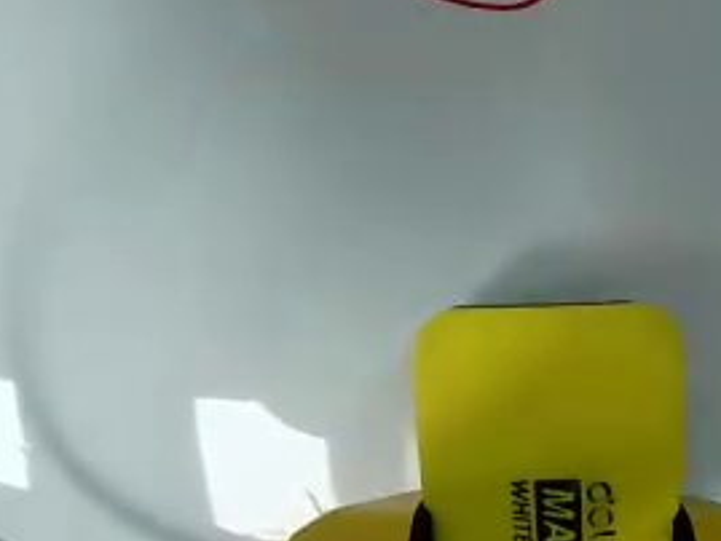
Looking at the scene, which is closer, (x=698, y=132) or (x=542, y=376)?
(x=542, y=376)

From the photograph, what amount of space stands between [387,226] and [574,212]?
1.81 inches

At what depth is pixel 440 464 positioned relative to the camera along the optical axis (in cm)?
9.2

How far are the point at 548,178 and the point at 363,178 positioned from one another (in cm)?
4.6

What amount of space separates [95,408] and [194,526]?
0.153 feet

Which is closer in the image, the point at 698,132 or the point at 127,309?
the point at 698,132

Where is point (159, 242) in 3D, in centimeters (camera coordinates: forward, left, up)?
(15.8, 6.0, 0.8)

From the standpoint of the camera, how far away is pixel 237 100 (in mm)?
154

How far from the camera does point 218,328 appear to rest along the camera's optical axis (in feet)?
0.494

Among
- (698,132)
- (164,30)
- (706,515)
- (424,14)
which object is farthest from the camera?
(164,30)

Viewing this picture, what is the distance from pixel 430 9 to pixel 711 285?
0.104 meters

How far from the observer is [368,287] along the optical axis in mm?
140

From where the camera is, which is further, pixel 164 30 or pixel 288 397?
pixel 164 30

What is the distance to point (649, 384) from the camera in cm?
8.3

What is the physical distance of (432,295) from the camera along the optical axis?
0.135 m

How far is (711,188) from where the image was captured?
0.118m

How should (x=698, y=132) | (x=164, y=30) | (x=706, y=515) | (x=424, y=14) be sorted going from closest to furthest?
(x=706, y=515), (x=698, y=132), (x=424, y=14), (x=164, y=30)

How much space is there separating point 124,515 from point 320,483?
7.3 centimetres

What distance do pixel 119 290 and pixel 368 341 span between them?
0.080 meters

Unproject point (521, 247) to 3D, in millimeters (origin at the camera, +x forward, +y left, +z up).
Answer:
(130, -38, 5)

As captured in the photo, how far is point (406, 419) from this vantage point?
0.135 metres

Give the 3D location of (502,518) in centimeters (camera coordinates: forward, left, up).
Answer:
(8.8, -2.2, -4.3)

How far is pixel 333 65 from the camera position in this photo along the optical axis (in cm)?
14.7
